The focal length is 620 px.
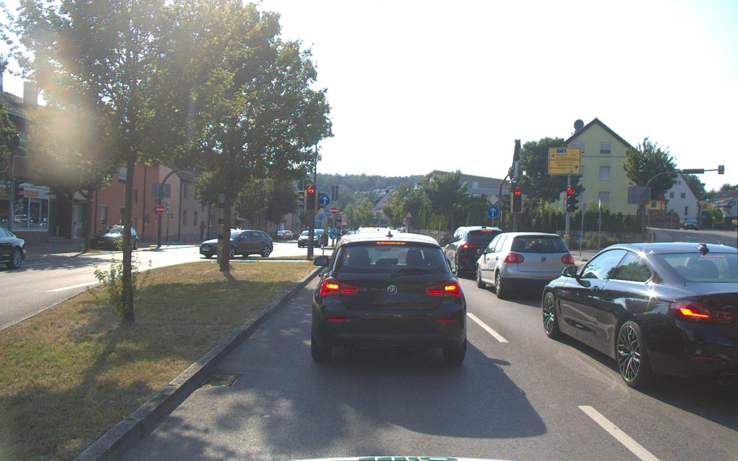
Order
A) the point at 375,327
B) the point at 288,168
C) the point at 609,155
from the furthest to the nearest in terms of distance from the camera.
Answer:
1. the point at 609,155
2. the point at 288,168
3. the point at 375,327

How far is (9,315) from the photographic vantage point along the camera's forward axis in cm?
1024

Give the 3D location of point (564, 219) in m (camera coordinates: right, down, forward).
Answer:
(17.53, -0.61, 57.55)

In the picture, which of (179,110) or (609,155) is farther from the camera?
(609,155)

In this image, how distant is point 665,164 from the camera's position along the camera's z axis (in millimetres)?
58686

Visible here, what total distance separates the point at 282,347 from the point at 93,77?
3941 mm

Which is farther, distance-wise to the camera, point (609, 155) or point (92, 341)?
point (609, 155)

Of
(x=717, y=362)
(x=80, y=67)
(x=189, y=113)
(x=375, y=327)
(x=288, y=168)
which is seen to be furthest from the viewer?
(x=288, y=168)

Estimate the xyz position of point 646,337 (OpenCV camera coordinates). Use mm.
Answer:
(2609, 1016, 5958)

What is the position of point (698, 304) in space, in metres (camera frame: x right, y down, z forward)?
(2.90, 0.66, 5.55)

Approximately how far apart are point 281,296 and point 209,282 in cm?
378

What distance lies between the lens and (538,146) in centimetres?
5621

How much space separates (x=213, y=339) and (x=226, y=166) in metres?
10.6

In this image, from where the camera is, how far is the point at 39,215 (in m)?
38.3

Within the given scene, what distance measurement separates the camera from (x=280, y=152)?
17534mm

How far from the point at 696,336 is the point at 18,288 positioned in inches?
578

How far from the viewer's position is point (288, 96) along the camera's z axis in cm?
1852

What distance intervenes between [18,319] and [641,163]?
194 feet

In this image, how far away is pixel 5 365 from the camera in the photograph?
19.8 feet

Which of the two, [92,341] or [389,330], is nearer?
[389,330]

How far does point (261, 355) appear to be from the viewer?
734cm

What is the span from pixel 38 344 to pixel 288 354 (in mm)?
2842

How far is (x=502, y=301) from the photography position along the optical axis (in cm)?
1326
